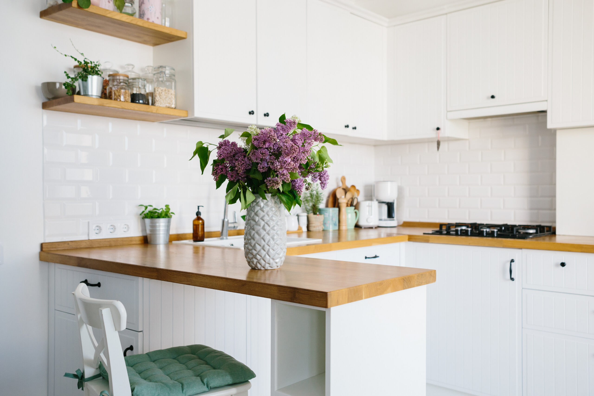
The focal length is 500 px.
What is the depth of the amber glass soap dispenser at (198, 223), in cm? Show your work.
Endpoints: (198, 205), (198, 241)
Real span ≈ 19.7 cm
Apparent span = 241 - 205 = 36 px
Depth = focal length * real span / apparent span = 500 * 19.7 / 36 = 273.6 cm
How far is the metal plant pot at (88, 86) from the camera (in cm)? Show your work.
Endpoints: (77, 82), (102, 82)
Real span ≈ 11.2 cm
Apparent span = 102 - 77 = 25 px
Depth = focal length * real span / apparent span = 500 * 11.2 / 25 = 224.0 cm
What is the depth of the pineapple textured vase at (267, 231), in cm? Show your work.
Endpoints: (266, 193), (265, 269)
Real span ≈ 24.9 cm
Apparent span = sqrt((266 - 265)^2 + (269 - 193)^2) = 76 px
Depth = focal length * real span / apparent span = 500 * 24.9 / 76 = 163.8 cm
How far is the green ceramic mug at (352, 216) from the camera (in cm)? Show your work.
Endpoints: (352, 206), (353, 228)
Real span ≈ 16.0 cm
Apparent span = sqrt((353 - 352)^2 + (228 - 206)^2) = 22 px
Depth = focal length * real span / apparent span = 500 * 16.0 / 22 = 363.6 cm
